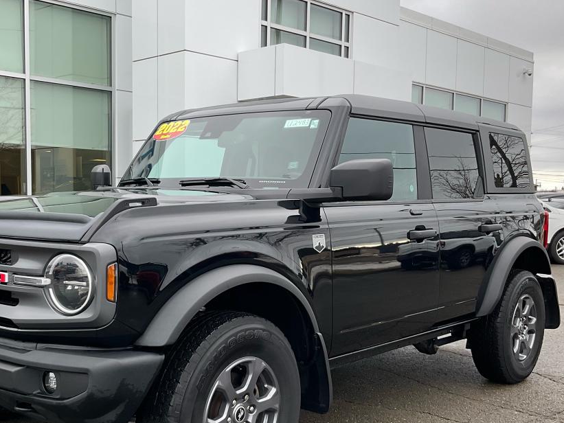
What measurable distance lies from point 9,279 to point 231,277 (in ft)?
3.00

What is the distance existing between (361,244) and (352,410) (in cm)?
136

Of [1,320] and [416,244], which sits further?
[416,244]

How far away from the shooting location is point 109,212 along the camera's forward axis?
2646 mm

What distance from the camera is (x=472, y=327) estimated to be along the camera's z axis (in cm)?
501

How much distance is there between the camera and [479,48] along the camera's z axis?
21205mm

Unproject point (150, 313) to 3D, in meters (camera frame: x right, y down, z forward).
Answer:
(-0.52, 0.40, 2.65)

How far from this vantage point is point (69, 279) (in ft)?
8.37

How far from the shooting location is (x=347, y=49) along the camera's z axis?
573 inches

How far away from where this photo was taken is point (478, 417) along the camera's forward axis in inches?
174

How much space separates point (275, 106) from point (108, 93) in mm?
9237

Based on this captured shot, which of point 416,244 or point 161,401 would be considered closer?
point 161,401

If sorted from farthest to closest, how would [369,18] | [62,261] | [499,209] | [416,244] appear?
[369,18]
[499,209]
[416,244]
[62,261]

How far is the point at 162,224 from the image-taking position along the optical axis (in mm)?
2775

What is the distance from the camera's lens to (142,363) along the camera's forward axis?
2552mm

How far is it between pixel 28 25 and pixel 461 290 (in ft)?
31.2

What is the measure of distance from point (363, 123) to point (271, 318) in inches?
51.9

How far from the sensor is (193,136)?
14.1ft

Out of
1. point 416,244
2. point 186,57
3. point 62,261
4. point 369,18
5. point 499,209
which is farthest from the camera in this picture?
point 369,18

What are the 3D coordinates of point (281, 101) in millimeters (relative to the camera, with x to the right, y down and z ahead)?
(-8, -656, 4163)

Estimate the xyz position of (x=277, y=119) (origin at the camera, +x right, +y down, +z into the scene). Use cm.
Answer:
(-3, -53, 401)

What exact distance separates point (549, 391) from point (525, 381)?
0.26 m

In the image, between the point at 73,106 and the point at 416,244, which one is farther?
the point at 73,106
